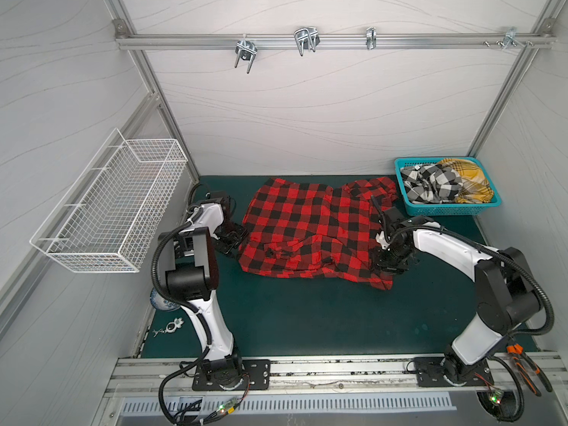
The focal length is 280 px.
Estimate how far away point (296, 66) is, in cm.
90.5
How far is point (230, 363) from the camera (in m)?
0.646
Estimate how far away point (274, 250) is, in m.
0.966
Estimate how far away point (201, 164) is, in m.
1.235
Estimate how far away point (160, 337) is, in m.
0.817
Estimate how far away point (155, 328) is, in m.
0.830
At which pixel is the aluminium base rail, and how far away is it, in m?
(131, 377), 0.760 m
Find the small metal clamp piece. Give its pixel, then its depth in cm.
(171, 327), 81.8 cm
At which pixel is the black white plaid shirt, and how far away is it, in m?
(423, 183), 1.126 m
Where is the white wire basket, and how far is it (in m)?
(109, 216), 0.701 m
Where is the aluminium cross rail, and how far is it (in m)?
(122, 41), 0.787 m
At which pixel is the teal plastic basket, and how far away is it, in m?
(419, 209), 1.056 m
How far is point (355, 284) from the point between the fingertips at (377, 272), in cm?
8.2
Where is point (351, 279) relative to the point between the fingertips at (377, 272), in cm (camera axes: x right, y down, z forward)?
-8.1, 3.0, 3.6
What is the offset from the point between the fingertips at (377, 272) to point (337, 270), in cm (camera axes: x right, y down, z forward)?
-12.6, -0.3, 2.4
